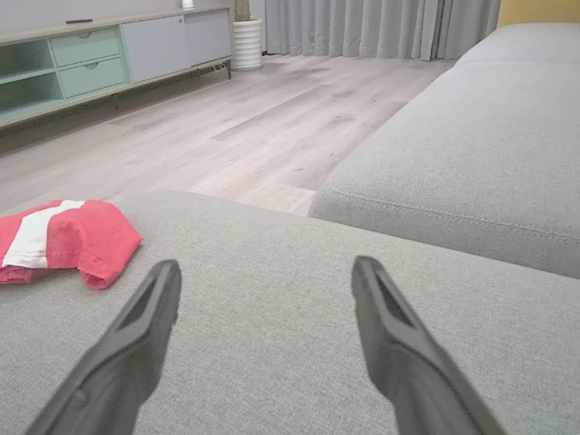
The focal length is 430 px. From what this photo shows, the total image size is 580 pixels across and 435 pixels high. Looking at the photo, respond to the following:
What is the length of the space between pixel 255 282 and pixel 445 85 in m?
0.977

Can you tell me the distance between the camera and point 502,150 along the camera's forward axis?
27.57 inches

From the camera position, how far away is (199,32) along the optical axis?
9.428ft

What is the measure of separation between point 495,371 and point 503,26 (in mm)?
2784

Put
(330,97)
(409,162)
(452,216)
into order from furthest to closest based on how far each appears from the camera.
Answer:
(330,97), (409,162), (452,216)

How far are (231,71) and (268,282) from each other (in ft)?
11.144

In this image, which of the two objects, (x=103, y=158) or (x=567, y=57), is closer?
(x=567, y=57)

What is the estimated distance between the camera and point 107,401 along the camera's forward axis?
66mm

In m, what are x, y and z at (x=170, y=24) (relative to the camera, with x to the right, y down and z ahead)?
(-0.746, -1.199, 2.630)

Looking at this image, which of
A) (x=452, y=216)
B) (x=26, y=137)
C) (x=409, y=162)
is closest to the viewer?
(x=452, y=216)

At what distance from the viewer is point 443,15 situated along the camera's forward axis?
3.453 metres

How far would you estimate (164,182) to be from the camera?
158.2 centimetres

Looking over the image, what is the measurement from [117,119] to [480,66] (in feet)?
6.200

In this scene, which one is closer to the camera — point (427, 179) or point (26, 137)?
point (427, 179)

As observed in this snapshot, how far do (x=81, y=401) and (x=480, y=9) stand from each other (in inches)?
153.99

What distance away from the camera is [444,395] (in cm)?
7.2

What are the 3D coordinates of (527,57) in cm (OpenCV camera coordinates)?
(79.1, -53.4, 147.9)

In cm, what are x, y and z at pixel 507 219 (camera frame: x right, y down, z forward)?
(28.5, 0.3, 57.7)

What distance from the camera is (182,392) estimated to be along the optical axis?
0.949 feet

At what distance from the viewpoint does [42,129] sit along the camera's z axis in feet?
7.558

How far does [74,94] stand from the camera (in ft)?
7.098

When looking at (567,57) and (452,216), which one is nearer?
(452,216)

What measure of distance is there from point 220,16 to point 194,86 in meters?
0.513
